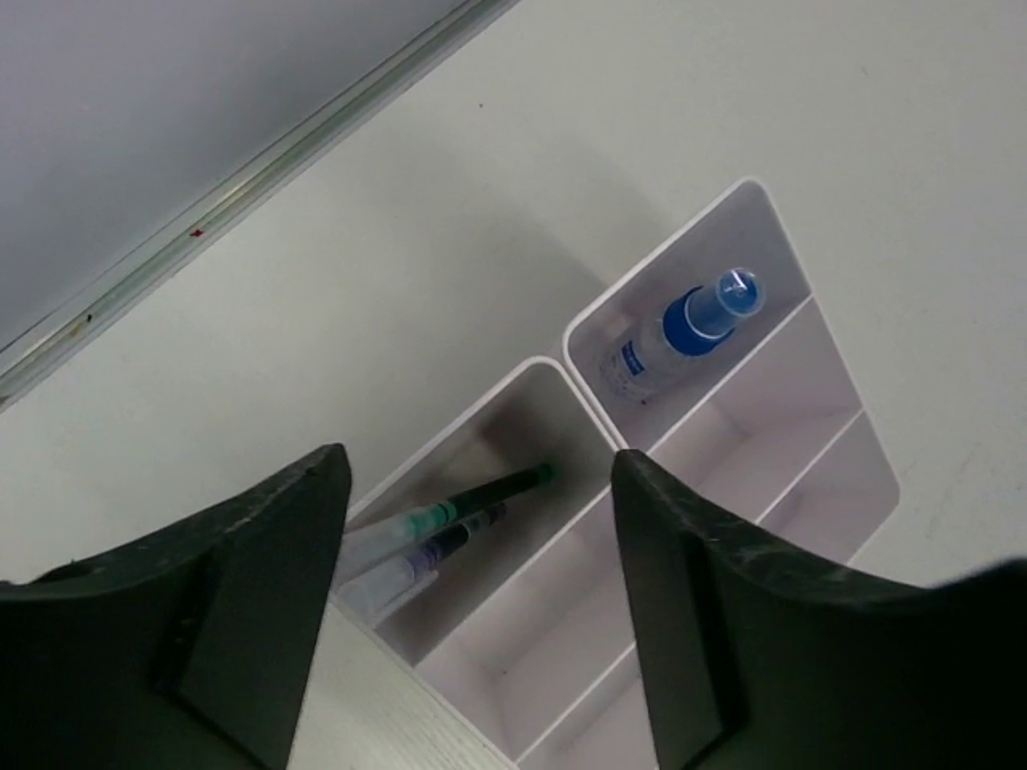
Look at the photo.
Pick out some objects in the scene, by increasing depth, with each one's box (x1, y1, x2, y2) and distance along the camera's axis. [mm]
green marker: [335, 462, 555, 582]; 198 mm
clear bottle: [599, 268, 765, 403]; 252 mm
white plastic organizer: [350, 180, 899, 770]; 306 mm

